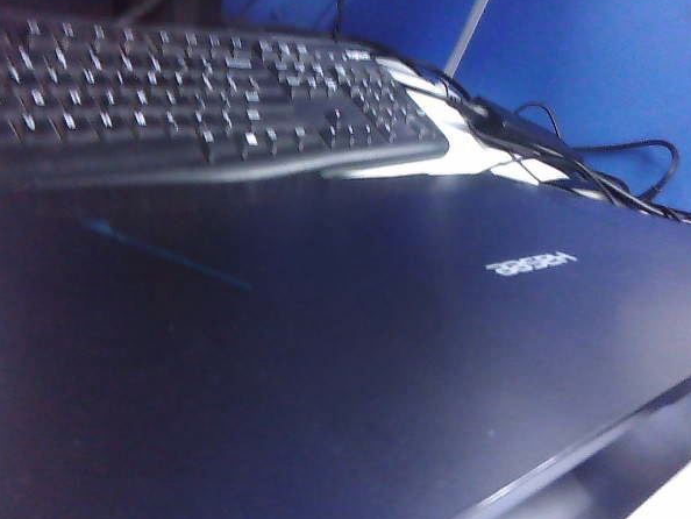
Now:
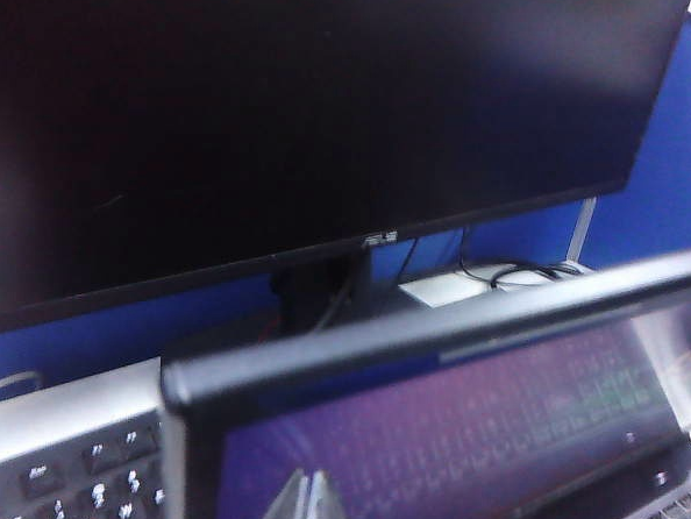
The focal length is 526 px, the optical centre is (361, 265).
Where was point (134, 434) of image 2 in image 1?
out of view
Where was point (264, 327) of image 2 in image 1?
[96, 13]
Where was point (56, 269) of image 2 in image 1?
out of view
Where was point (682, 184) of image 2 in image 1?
[556, 13]
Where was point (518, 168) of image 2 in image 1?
out of view
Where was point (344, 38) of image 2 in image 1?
out of view
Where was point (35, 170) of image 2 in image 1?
out of view
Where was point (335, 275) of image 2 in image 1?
out of view
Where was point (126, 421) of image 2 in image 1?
out of view
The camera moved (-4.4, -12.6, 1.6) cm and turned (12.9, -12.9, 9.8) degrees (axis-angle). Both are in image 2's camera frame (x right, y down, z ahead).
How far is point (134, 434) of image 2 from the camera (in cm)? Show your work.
Match in image 1: out of view, so can't triangulate
Depth ≈ 33.3 cm
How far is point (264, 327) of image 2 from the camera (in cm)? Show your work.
Match in image 1: (96, 13)
Lens distortion: small
Corrected for the turn = (96, 13) rotated by (-12.9, 12.9, -9.8) degrees = (220, 192)
Disparity in y = 192 - 327 = -135 px
Pixels from centre = 192 - 265 = -73 px
Depth = (focal length × move down - pixels from centre × move ahead) / disparity = (526 × (-12.6) - (-73) × 1.6) / (-135) = (-6627.6 - (-116.8)) / (-135) = -6510.8 / (-135) = 48.2 cm
